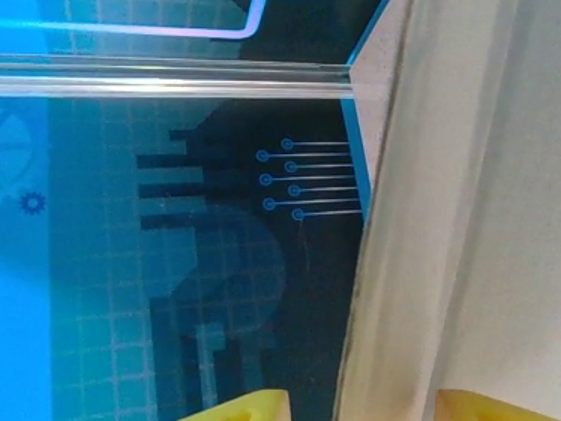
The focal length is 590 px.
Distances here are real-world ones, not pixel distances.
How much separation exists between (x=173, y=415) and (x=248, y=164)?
34.4 cm

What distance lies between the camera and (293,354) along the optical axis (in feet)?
2.51

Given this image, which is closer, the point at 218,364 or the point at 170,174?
the point at 218,364

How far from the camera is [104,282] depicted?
0.75m

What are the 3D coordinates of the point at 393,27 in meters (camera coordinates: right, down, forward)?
(0.138, -0.224, 0.703)

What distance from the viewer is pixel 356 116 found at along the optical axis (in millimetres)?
870

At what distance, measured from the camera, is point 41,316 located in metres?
0.72

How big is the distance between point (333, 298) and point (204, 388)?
0.667ft

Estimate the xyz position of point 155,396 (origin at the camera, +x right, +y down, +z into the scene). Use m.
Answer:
(-0.145, 0.218, 0.714)

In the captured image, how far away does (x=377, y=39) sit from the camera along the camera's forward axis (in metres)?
0.76

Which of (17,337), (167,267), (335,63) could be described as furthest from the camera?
(335,63)

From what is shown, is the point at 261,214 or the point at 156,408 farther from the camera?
the point at 261,214

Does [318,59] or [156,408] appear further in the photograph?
[318,59]

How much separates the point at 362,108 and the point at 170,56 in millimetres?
275

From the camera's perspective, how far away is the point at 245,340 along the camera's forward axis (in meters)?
0.76

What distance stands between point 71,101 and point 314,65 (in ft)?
1.12

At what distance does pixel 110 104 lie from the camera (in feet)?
2.73

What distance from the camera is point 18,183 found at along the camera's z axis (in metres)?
0.77

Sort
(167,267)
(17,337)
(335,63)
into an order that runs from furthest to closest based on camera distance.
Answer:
(335,63) → (167,267) → (17,337)

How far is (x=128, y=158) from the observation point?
81.0cm

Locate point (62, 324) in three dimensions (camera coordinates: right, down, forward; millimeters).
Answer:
(-253, 133, 723)

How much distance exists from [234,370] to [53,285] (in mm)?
239

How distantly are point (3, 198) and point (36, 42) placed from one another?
0.20 metres
